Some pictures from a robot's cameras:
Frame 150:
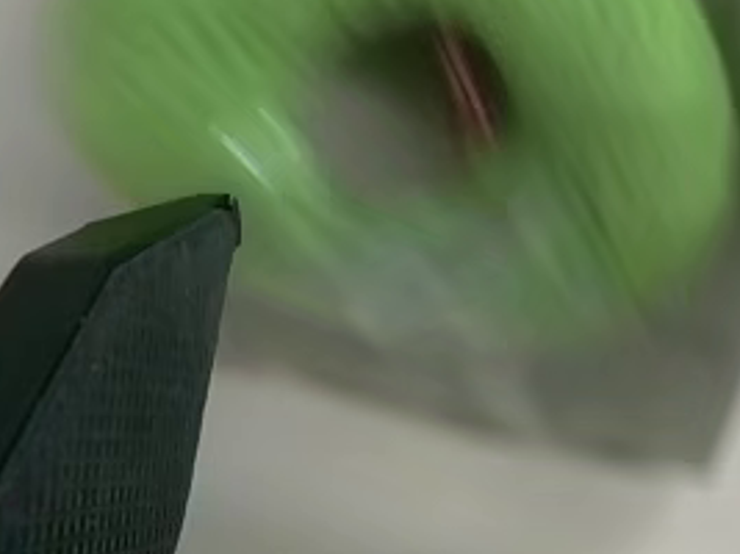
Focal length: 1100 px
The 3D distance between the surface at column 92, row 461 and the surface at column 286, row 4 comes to 0.067 m.
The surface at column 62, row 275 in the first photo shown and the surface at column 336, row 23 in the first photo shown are 0.057 m apart.
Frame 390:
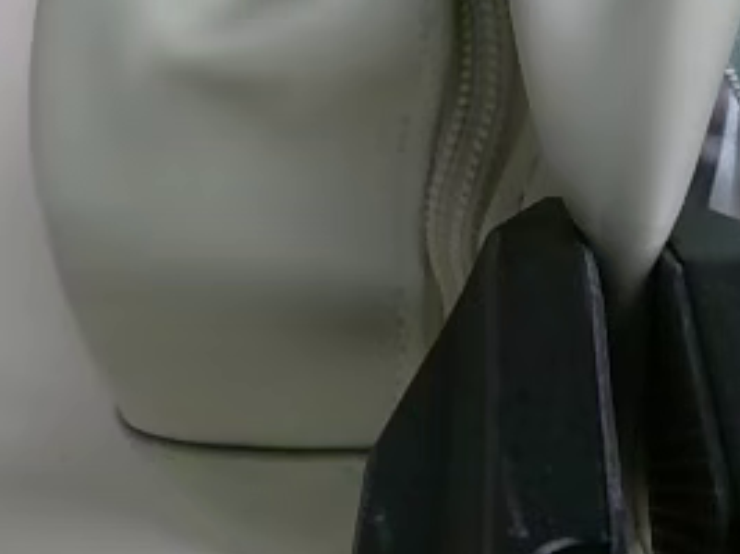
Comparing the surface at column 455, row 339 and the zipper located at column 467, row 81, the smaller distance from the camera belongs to the surface at column 455, row 339.
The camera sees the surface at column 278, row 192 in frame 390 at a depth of 0.111 m.
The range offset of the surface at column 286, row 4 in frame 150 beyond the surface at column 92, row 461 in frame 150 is 0.051 m.
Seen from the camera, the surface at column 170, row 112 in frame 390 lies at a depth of 0.110 m.
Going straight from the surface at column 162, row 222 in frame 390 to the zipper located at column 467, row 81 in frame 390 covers 0.036 m.
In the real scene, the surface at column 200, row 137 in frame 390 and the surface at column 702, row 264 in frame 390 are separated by 0.055 m, point to point.
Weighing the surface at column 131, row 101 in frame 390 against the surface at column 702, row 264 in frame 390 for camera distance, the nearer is the surface at column 702, row 264 in frame 390.
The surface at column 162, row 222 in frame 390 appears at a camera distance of 0.115 m.
